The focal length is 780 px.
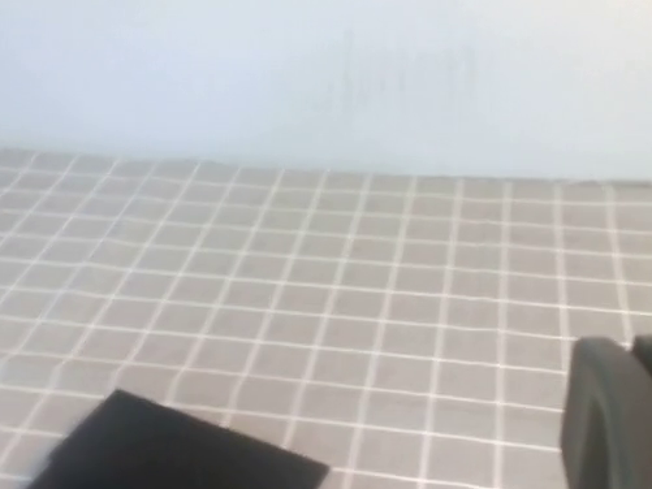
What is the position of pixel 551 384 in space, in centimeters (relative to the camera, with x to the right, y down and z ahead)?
(16.4, 10.2, 57.3)

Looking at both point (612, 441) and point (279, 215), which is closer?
point (612, 441)

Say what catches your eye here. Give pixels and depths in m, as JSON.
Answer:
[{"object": "pale wall", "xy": [333, 30], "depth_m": 0.744}]

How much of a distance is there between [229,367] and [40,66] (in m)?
0.435

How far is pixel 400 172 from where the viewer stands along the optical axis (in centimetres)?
82.6

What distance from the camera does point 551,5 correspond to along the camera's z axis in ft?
2.267

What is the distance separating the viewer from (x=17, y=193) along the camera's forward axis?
837 millimetres

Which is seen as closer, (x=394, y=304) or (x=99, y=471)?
(x=99, y=471)

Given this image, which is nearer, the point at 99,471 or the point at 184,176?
the point at 99,471

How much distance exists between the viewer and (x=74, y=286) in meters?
0.697

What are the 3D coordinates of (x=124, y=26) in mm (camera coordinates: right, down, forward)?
(-202, -219, 789)

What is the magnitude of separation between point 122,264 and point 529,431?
38.9 cm

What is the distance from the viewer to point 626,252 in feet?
2.290

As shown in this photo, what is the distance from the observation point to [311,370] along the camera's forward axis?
597 mm

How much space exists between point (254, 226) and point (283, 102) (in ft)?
0.451

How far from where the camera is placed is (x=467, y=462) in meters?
0.520

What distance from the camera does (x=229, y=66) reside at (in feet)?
2.595

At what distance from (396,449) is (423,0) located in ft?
1.323
